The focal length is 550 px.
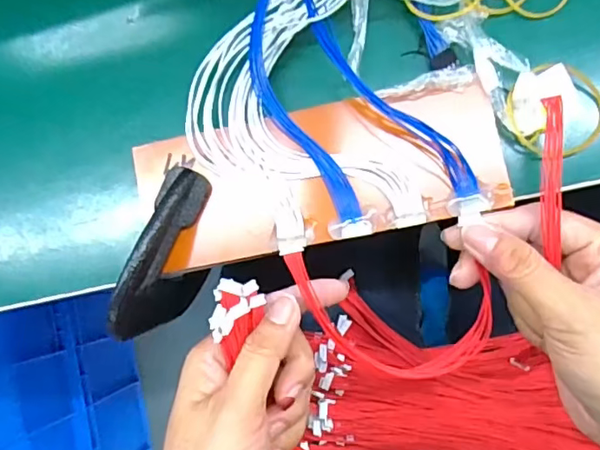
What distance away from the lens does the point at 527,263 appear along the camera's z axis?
257 mm

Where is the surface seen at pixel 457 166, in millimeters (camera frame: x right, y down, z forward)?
(80, -30, 280)

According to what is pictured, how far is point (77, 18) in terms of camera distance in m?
0.483

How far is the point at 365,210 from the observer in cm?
29.0

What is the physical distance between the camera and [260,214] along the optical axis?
0.977 ft

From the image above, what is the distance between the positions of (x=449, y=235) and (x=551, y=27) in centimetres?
12.5

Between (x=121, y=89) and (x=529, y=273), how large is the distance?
0.413 metres

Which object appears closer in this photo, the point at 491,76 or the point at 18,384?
the point at 491,76

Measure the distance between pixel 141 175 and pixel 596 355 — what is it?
0.244m

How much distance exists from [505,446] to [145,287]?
28.2 cm

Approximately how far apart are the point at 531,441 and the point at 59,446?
2.174 ft

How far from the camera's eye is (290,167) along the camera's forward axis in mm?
297

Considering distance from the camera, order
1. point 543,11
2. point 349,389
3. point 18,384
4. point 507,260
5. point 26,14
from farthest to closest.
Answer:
point 18,384 → point 26,14 → point 349,389 → point 543,11 → point 507,260

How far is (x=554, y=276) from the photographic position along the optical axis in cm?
25.3

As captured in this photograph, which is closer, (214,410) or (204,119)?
(214,410)

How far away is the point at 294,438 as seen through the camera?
299 millimetres

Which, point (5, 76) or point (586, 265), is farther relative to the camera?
point (5, 76)

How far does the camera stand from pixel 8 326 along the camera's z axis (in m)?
0.722

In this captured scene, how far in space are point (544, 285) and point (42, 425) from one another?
0.737m

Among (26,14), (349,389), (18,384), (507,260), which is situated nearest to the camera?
(507,260)

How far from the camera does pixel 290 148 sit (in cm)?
29.8

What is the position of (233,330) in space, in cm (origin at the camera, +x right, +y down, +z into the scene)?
(-3.3, 5.2, 27.5)

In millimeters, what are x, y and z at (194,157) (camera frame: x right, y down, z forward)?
(-58, -37, 305)
